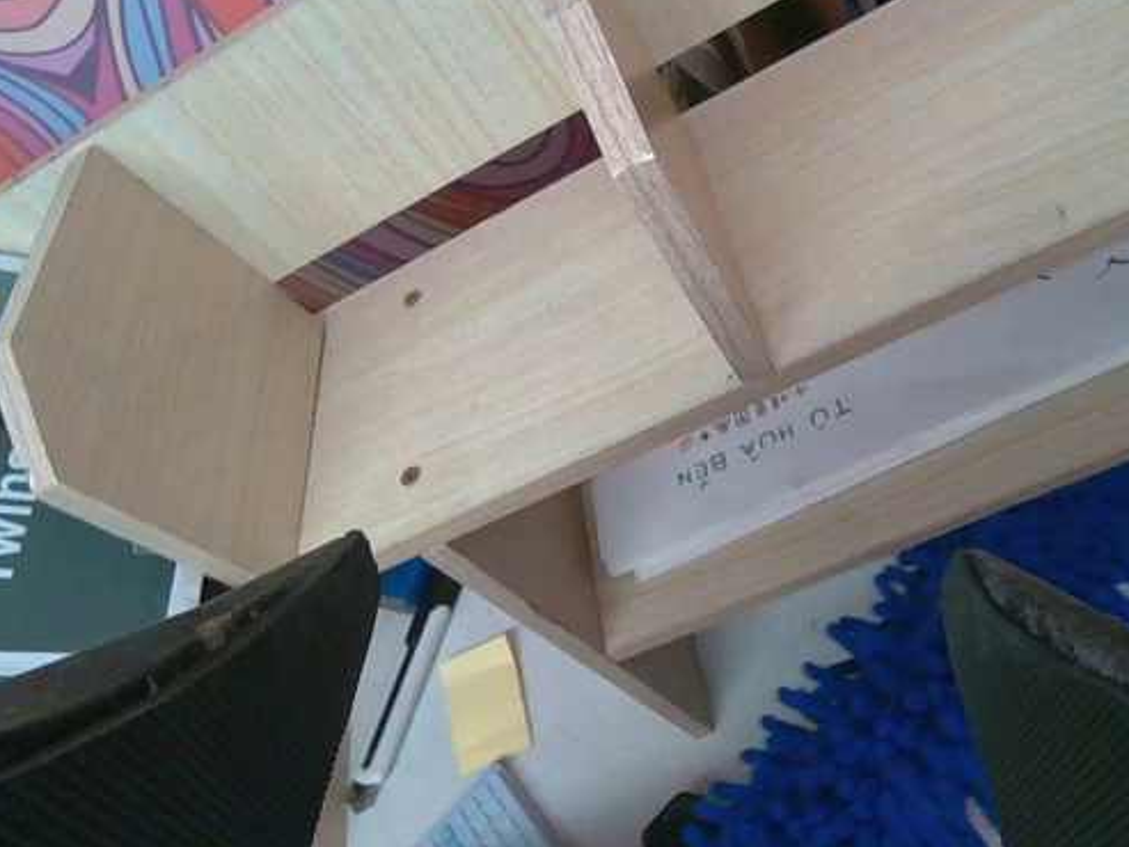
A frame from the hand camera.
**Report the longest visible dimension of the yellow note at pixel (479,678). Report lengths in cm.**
7.4

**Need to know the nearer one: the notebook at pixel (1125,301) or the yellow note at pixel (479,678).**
notebook

